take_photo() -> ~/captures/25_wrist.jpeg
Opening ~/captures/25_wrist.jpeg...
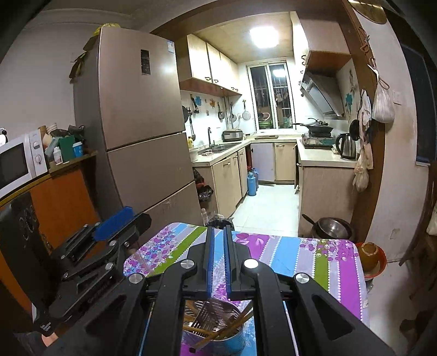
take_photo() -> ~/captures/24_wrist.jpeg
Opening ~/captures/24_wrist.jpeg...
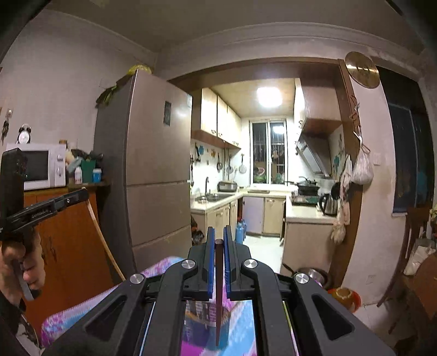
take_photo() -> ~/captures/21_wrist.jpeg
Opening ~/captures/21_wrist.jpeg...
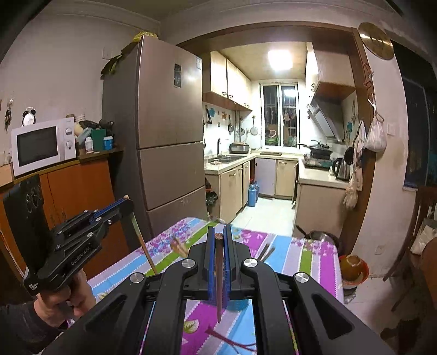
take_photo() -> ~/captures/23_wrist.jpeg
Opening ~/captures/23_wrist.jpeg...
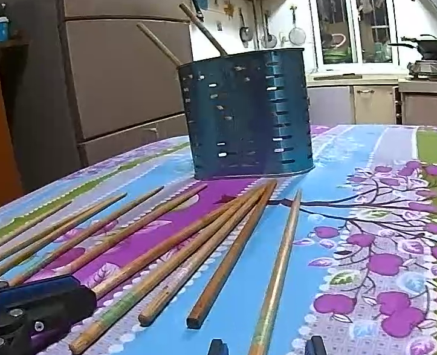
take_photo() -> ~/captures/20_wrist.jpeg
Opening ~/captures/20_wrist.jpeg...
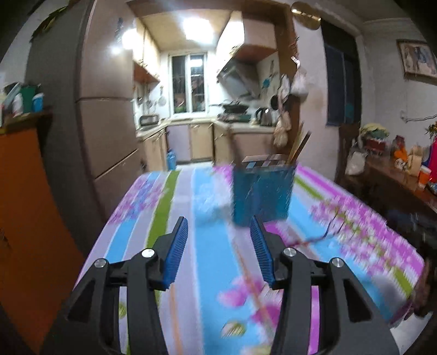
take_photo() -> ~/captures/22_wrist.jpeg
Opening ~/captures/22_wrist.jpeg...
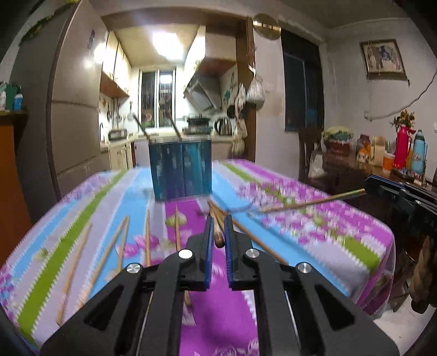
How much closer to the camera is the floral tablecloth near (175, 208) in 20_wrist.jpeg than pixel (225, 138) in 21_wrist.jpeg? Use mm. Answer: 2521 mm
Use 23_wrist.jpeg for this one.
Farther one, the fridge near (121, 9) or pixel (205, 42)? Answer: pixel (205, 42)
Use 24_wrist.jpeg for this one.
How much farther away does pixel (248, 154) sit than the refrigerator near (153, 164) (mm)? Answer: 2444 mm
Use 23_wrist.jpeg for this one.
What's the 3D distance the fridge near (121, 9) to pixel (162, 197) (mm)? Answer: 884 mm
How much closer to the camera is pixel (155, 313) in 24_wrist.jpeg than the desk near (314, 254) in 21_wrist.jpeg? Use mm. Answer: 491 mm
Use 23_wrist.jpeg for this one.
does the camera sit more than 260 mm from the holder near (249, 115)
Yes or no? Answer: yes
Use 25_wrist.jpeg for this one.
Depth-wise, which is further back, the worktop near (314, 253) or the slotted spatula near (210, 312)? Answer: the worktop
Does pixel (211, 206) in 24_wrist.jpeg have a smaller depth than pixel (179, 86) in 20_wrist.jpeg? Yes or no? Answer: yes
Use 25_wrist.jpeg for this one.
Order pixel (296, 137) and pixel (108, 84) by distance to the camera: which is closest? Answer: pixel (108, 84)
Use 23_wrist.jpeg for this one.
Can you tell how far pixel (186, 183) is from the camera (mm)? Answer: 438 mm
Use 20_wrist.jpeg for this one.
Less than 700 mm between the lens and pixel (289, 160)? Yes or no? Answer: yes
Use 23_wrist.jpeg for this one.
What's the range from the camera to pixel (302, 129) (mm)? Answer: 402 mm
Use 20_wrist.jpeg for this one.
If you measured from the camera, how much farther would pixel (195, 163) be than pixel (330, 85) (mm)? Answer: 1847 mm
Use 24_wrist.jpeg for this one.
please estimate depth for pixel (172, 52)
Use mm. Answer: 1413 mm
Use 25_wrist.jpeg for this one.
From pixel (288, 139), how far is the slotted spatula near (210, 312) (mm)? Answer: 2647 mm
